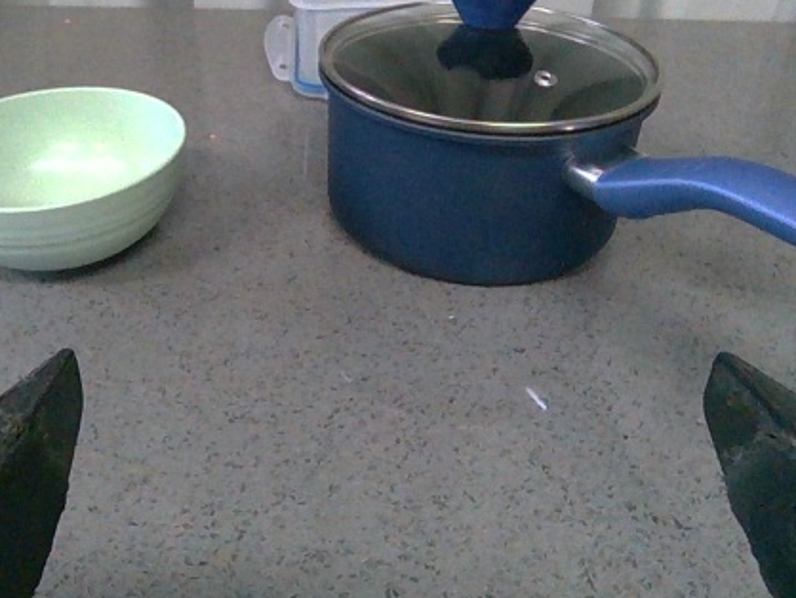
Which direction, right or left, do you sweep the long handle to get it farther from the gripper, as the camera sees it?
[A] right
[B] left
[A]
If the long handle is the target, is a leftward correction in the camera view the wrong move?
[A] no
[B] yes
[B]
